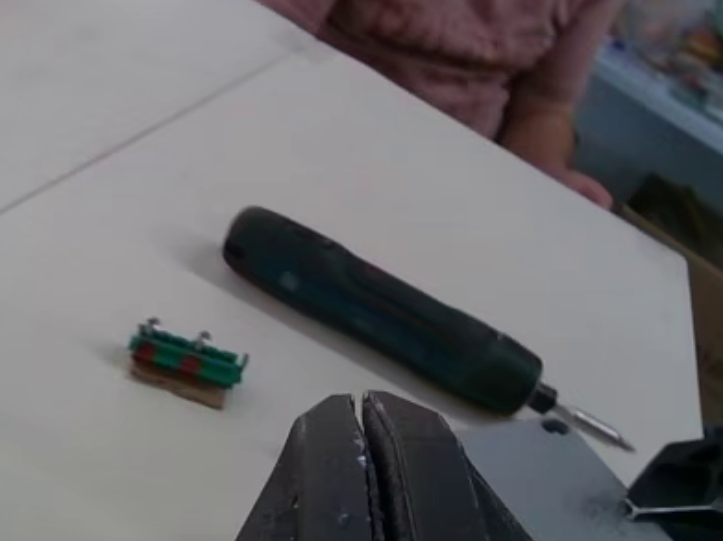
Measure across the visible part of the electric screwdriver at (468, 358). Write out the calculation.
Real size ≈ 25.1 cm
Opposite edges: (230, 230), (629, 444)
Size in pixels = √((629 − 230)² + (444 − 230)²) = 453 px
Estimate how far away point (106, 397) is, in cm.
28.0
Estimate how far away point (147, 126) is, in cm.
43.9
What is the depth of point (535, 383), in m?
0.36
